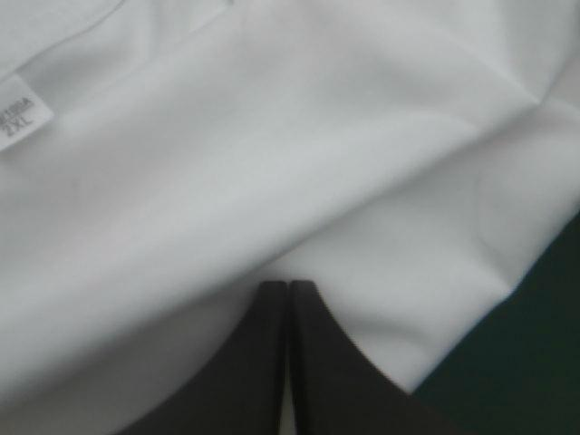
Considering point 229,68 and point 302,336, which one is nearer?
point 302,336

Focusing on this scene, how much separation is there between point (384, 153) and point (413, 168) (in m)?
0.011

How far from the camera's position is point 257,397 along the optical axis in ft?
0.220

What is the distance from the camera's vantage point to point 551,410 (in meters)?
0.143

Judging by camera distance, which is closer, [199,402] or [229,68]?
[199,402]

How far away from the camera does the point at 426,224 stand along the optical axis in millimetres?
142

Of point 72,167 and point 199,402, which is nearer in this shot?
point 199,402

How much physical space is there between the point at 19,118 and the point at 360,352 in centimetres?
9.9

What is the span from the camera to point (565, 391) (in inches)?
5.70

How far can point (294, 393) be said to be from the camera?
9.9 centimetres

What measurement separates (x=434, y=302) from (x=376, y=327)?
0.065ft

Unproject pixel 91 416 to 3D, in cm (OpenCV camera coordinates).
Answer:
(-4.9, 5.6, 11.4)

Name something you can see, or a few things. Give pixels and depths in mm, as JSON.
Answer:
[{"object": "white sewn-in size label", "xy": [22, 112], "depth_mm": 114}]

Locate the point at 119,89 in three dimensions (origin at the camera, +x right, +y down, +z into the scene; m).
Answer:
(-0.044, -0.028, 0.120)

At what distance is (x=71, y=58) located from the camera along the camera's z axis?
0.117 metres

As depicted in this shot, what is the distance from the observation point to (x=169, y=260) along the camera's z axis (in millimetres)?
117

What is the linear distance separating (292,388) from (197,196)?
5.5 centimetres

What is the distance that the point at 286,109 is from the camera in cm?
13.3
